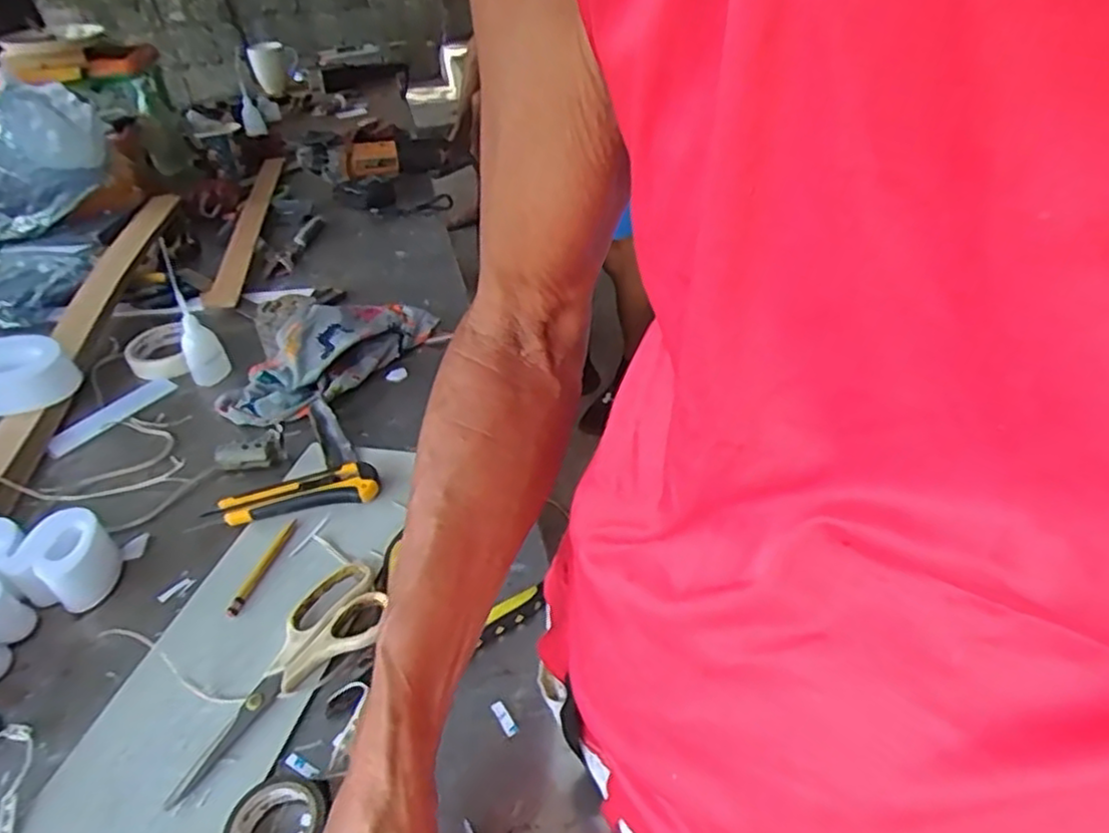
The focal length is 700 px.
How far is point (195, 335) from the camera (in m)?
0.749
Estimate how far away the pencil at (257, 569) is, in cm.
57.1
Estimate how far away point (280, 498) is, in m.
0.604
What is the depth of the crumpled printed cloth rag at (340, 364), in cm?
77.9
